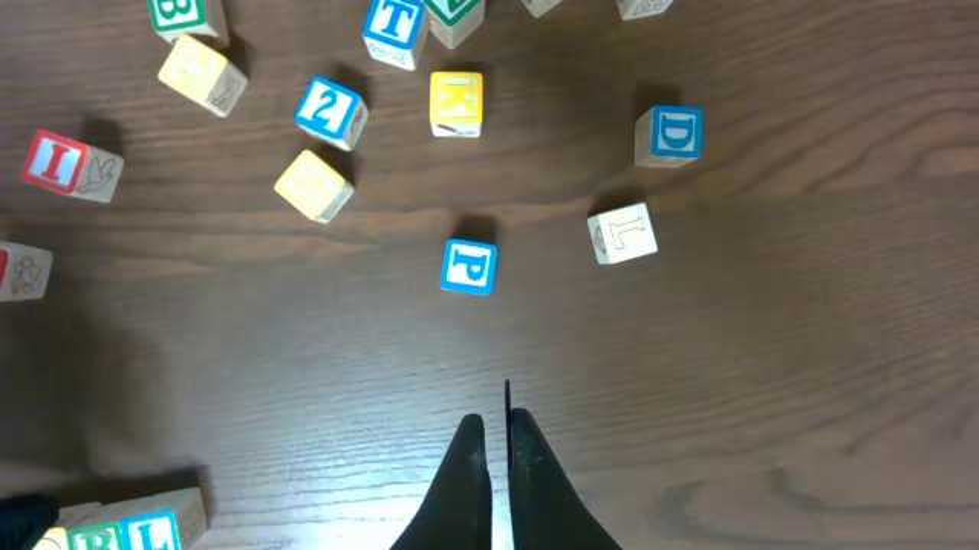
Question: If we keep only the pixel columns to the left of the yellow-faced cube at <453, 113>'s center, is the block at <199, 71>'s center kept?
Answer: Yes

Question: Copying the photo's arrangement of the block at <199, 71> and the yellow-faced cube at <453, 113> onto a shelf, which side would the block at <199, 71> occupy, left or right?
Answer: Left

